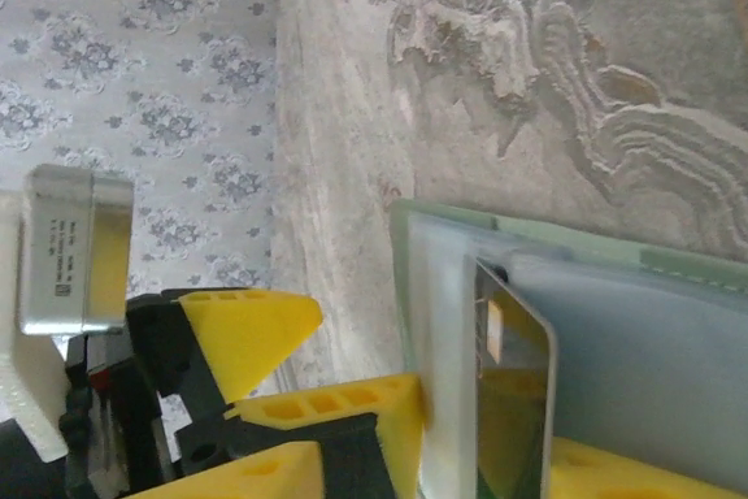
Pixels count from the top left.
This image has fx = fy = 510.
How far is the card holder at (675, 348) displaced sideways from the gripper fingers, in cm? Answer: Looks like 3.9 cm right.
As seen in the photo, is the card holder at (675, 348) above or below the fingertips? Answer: The card holder at (675, 348) appears above the fingertips in the photo.
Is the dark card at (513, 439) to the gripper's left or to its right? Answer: From what I can see, right.
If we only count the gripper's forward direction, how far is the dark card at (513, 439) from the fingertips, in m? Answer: Close to 0.008 m.
